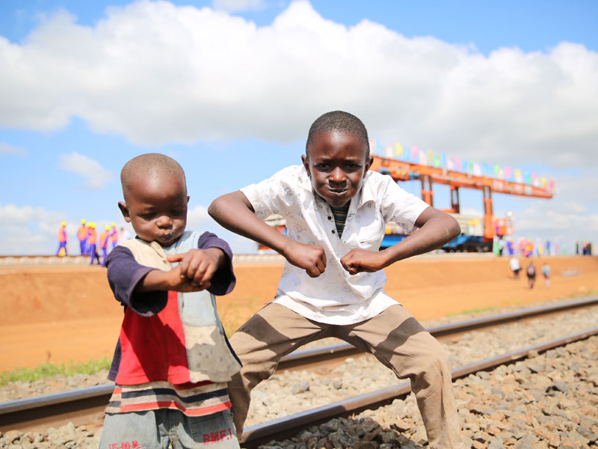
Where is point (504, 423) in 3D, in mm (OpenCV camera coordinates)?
(1526, 1470, 3531)

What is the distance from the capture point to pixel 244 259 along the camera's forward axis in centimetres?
1790

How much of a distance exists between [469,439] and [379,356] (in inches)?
48.9

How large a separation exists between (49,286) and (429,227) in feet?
37.9

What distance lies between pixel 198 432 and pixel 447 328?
6261 mm

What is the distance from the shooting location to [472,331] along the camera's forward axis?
26.1ft

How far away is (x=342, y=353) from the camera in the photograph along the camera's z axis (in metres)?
5.87

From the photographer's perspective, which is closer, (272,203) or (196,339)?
(196,339)

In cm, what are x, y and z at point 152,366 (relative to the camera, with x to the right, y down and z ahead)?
(-57, 55, 190)

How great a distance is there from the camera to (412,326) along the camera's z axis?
8.31 feet

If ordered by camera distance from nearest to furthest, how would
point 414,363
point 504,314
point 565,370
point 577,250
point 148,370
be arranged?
point 148,370 → point 414,363 → point 565,370 → point 504,314 → point 577,250

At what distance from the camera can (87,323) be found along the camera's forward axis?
1063cm

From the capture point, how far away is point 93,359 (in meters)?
6.79

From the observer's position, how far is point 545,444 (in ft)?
10.4

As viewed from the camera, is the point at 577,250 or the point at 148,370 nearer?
the point at 148,370

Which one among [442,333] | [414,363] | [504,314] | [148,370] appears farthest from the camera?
[504,314]

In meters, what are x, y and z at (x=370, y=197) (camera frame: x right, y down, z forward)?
(0.39, -0.14, 2.60)

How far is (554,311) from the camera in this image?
34.7 feet

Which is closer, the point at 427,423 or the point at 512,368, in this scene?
the point at 427,423

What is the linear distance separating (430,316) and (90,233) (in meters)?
11.0

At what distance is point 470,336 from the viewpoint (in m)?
7.60

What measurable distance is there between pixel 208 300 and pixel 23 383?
458 centimetres

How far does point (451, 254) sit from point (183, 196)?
26304 millimetres
